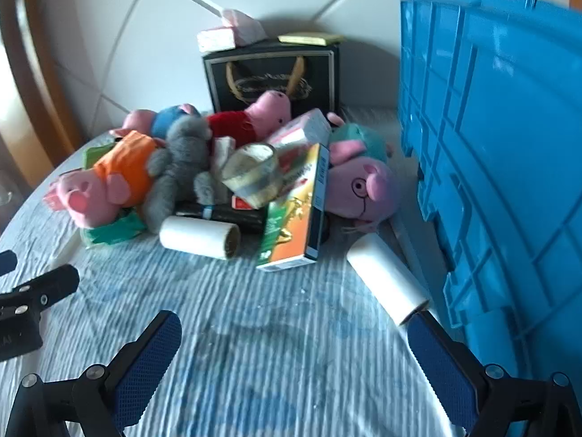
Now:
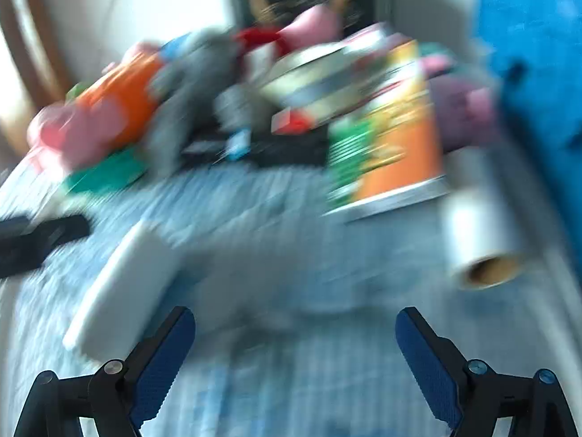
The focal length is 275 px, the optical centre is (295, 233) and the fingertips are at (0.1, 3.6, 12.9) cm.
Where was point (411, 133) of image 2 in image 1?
[300, 223]
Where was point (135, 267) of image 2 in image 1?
[142, 298]
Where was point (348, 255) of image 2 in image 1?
[269, 293]
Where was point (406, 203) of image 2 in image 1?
[297, 265]
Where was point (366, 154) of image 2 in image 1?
[281, 231]
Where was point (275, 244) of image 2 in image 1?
[226, 285]
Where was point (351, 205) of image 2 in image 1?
[270, 264]
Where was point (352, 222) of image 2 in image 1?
[274, 272]
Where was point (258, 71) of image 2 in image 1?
[223, 158]
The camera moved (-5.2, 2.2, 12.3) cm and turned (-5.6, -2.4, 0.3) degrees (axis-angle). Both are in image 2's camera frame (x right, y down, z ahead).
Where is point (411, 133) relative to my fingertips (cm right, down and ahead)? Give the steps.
In image 1: (300, 223)
Lens distortion: too large to triangulate
Depth by eye ~ 15.0 cm
Right of the camera ~ 7.1 cm
Down from the camera ~ -6.1 cm
Offset = (right, down, depth) - fingertips = (7.1, -6.1, 15.0) - (0.1, 3.6, 12.9) = (7.0, -9.7, 2.1) cm
Would closing now pinch that exact spot? no
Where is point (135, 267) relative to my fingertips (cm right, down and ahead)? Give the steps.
In image 1: (142, 298)
Lens distortion: too large to triangulate
Depth by eye ~ 15.6 cm
Right of the camera ~ -10.4 cm
Down from the camera ~ 2.2 cm
Offset = (right, down, depth) - fingertips = (-10.4, 2.2, 15.6) - (0.1, 3.6, 12.9) = (-10.5, -1.4, 2.7) cm
Would closing now pinch that exact spot? no
